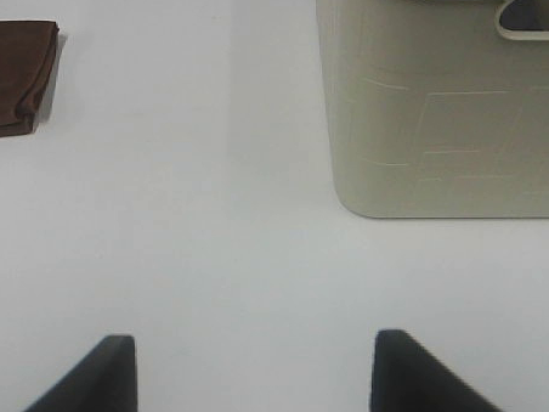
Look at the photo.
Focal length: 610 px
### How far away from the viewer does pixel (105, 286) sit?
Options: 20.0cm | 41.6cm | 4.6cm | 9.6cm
41.6cm

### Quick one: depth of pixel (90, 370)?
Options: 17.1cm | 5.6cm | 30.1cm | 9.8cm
9.8cm

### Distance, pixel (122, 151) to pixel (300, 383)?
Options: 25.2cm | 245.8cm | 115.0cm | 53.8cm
25.2cm

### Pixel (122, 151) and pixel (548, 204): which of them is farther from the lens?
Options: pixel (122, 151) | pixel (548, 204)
pixel (122, 151)

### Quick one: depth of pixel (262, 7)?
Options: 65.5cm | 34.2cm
65.5cm

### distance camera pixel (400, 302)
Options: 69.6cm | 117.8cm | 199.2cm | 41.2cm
41.2cm

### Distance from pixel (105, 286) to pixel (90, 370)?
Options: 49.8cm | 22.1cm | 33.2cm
33.2cm

